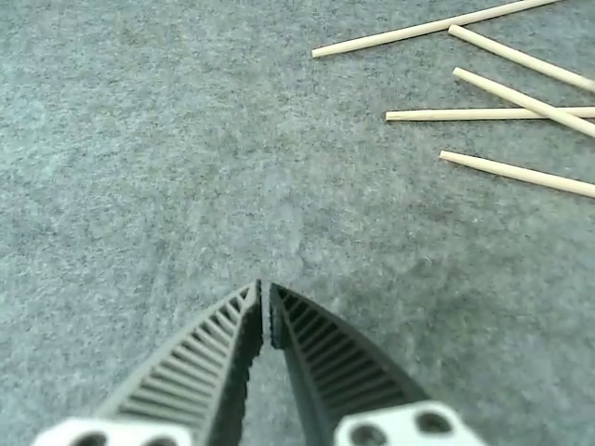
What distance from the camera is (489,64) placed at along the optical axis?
10.06 inches

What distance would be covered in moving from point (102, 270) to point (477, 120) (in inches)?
8.16

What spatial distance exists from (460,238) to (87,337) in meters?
0.169

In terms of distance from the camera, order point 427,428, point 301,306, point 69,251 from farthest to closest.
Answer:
1. point 69,251
2. point 301,306
3. point 427,428

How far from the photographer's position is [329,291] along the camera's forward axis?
0.602 ft

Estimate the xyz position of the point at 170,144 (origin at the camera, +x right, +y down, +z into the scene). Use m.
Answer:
(-0.066, -0.042, 0.223)

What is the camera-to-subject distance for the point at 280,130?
0.751 ft

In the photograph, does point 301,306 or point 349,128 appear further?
point 349,128

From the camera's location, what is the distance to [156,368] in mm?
93

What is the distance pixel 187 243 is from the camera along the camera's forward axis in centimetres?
19.4

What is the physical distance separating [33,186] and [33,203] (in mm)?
10

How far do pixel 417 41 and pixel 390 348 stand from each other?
195 millimetres

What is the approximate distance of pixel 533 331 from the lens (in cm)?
17.6

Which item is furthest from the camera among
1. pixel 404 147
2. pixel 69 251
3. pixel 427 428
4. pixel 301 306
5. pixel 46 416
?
pixel 404 147

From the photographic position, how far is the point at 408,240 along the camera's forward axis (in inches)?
7.72

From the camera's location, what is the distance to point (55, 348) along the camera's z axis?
0.559ft

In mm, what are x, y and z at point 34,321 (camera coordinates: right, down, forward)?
(-108, 41, 176)

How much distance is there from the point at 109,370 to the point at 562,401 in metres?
0.177

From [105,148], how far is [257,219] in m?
0.092

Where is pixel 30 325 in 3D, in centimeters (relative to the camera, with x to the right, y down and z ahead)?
(-11.0, 4.2, 17.5)

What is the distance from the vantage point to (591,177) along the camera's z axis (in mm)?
215

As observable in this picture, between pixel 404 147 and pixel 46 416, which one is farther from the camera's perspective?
pixel 404 147

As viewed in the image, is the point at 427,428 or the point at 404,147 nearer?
the point at 427,428
